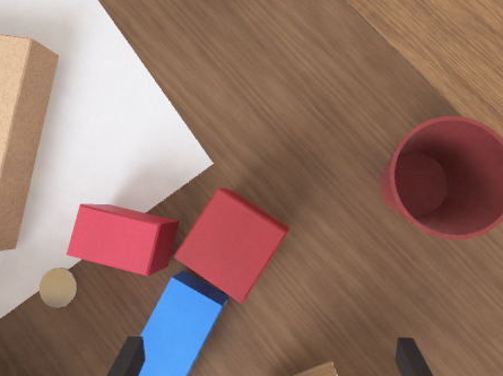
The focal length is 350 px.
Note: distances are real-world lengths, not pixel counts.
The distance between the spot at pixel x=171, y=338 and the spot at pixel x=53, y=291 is 8 centimetres.
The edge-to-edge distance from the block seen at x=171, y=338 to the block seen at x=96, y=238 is 1 centimetre.
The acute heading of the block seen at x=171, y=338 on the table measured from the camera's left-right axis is 62°.
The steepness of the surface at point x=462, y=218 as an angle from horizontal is 82°.
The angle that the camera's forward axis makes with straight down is 8°.
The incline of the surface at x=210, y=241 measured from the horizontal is 0°.
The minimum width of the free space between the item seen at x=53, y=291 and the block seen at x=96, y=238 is 2 centimetres.
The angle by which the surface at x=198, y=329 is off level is 0°.
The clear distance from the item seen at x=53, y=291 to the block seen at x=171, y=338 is 5 centimetres.
